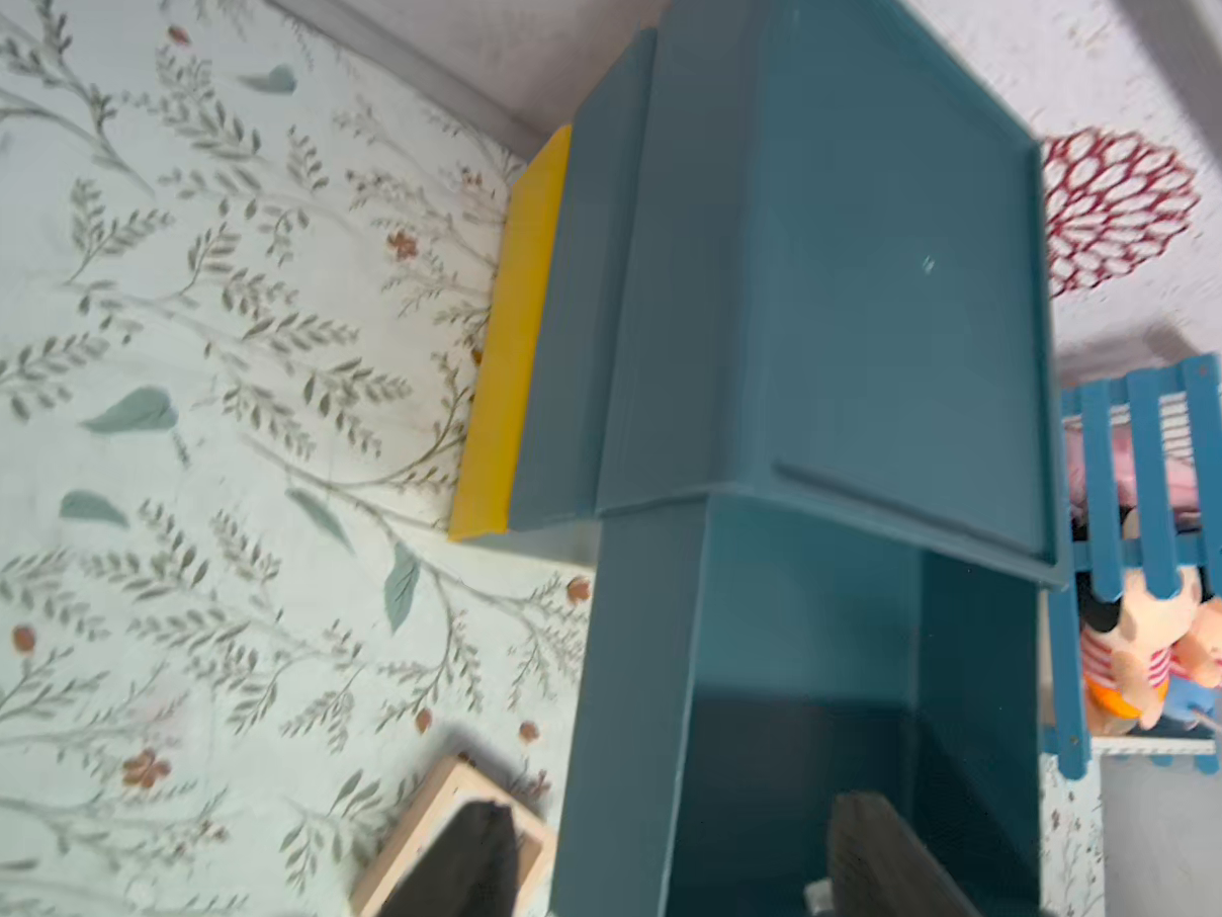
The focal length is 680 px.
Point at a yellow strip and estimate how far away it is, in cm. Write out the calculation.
Pixel: (498, 419)
Endpoints: (477, 536), (542, 148)
Span in the image = √((542 - 477)² + (536 - 148)²) = 393 px
True span ≈ 19.4 cm
Depth = focal length · true span / span in the image = 680 · 19.4 / 393 = 33.6 cm
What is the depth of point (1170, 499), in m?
0.564
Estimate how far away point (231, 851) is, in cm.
27.8
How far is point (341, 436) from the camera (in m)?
0.327
